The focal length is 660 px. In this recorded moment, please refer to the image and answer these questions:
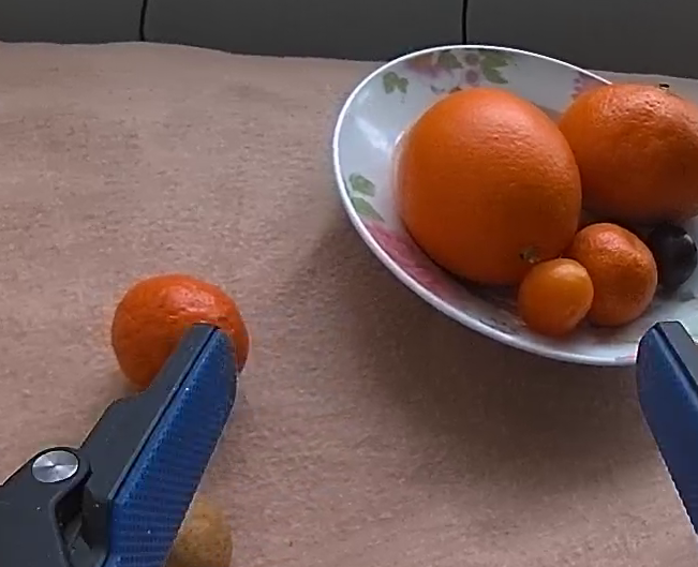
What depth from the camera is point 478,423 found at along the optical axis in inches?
8.41

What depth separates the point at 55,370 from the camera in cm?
20.0

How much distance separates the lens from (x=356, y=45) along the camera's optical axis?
0.471m

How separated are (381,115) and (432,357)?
104 millimetres

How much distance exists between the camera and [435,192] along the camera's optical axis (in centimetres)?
21.3

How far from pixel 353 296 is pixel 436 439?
6.1 centimetres

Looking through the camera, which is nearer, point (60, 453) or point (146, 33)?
point (60, 453)

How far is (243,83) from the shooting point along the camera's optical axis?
0.302 m

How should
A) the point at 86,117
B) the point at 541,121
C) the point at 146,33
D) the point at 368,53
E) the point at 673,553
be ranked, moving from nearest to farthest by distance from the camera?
the point at 673,553 → the point at 541,121 → the point at 86,117 → the point at 146,33 → the point at 368,53

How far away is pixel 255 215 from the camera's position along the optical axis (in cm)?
25.3

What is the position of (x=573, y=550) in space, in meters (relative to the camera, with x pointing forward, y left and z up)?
(0.185, -0.066, -0.086)

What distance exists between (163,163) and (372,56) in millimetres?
270

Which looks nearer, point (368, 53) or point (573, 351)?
point (573, 351)

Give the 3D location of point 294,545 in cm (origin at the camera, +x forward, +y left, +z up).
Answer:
(18.1, 1.7, -7.6)

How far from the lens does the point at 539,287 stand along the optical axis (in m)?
0.200

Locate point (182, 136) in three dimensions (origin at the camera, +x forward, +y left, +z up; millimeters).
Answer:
(272, 72, 60)

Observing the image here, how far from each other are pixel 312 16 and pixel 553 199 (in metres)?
0.308

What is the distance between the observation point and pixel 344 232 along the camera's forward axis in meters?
0.255

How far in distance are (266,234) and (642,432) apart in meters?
0.156

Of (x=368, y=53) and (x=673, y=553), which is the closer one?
(x=673, y=553)

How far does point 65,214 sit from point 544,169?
0.578 ft

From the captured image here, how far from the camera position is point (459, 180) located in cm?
20.6

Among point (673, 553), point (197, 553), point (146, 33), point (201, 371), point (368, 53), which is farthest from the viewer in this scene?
point (368, 53)
